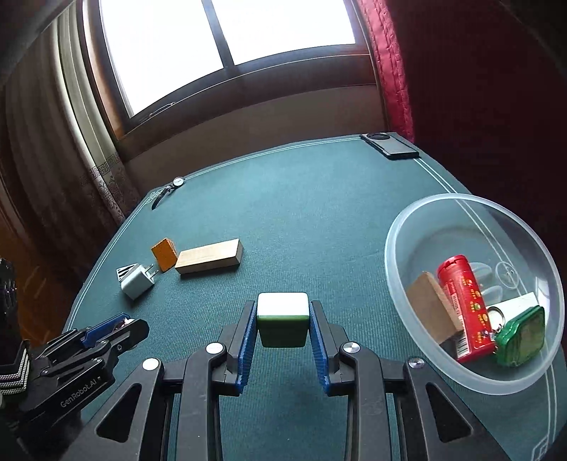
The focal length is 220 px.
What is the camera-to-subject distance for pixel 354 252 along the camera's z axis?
225 mm

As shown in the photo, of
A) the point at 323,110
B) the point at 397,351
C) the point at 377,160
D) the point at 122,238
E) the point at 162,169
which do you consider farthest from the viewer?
the point at 162,169

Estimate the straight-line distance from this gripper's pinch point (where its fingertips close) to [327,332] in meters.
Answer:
0.044

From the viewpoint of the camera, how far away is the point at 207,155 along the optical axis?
0.702m

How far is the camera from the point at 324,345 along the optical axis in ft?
0.265

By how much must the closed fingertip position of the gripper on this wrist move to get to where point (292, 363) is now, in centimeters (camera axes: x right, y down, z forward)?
(0.5, 5.5, 3.1)

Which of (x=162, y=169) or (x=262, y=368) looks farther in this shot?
(x=162, y=169)

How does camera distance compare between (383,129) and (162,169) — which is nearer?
(383,129)

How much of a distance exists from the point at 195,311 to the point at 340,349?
187mm

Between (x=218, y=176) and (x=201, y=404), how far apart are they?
1.654 feet

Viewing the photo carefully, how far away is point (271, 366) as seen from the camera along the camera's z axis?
16.2 cm

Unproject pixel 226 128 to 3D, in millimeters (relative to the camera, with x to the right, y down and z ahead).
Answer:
(-197, -411, 640)

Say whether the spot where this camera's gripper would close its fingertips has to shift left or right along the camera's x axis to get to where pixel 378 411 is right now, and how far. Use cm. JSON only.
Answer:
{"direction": "right", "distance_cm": 2.6}

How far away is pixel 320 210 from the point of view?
0.288 metres

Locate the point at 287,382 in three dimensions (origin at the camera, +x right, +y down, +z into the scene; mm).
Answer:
(2, 104, 150)

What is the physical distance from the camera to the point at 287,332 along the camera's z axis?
0.114m

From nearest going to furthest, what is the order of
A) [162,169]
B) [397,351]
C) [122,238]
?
[397,351]
[122,238]
[162,169]

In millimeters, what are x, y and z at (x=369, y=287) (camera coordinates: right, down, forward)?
(78, 35, 191)

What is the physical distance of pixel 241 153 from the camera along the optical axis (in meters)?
0.696

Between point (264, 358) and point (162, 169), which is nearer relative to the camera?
point (264, 358)

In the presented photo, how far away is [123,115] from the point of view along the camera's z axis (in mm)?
622

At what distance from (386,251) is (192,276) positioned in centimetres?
22.3

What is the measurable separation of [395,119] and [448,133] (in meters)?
0.155

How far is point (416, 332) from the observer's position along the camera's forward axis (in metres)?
0.119

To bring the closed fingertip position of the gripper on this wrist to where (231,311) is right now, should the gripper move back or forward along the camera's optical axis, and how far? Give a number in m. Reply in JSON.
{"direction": "forward", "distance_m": 0.080}

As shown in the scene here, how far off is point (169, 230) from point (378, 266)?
350 millimetres

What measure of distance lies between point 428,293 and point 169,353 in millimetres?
250
